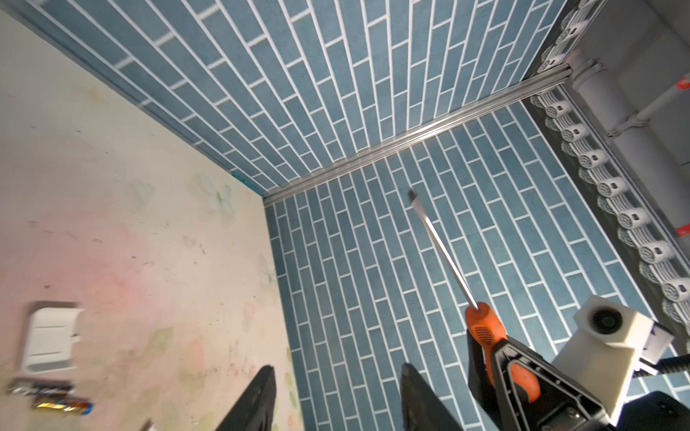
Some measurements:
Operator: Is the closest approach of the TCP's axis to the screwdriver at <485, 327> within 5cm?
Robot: No.
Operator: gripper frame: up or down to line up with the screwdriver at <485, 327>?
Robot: Down.
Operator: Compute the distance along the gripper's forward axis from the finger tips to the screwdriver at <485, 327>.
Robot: 0.065m.
